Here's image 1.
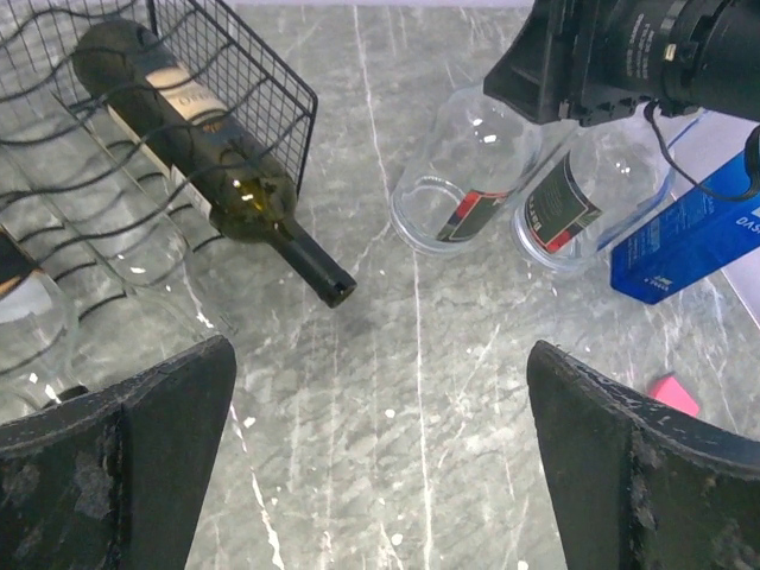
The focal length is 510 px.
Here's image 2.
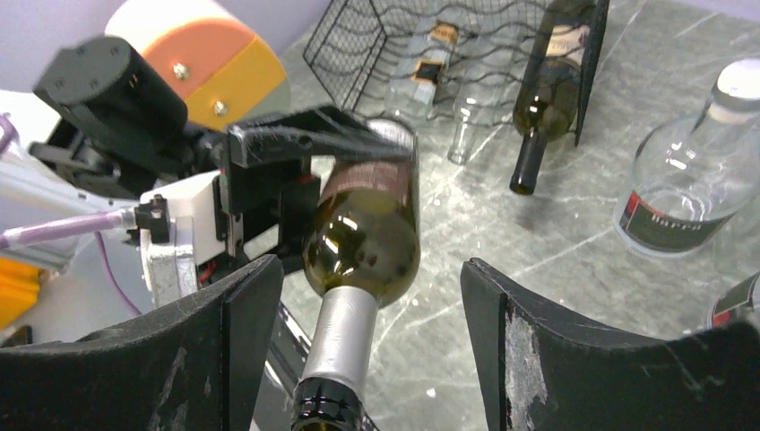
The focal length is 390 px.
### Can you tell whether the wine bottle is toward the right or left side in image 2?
Right

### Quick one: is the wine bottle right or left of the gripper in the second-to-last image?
Left

